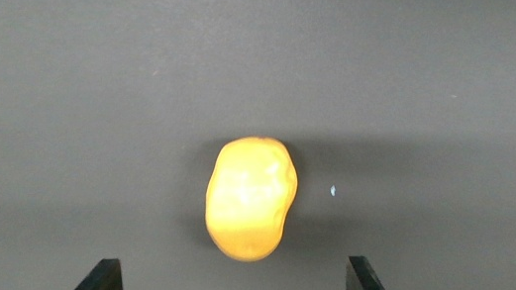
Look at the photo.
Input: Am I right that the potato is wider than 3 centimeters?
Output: yes
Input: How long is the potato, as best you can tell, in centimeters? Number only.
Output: 9
